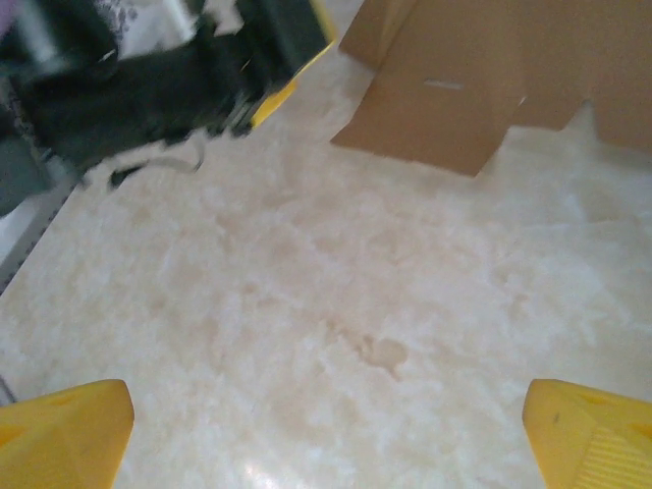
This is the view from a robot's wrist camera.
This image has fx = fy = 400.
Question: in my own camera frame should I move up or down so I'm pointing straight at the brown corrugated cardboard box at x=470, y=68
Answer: up

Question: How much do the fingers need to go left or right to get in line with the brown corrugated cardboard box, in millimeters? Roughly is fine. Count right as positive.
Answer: 138

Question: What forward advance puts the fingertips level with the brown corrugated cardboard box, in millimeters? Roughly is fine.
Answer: 347

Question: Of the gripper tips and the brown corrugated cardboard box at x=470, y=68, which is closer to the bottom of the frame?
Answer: the gripper tips

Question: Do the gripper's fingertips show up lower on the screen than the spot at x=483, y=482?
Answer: no

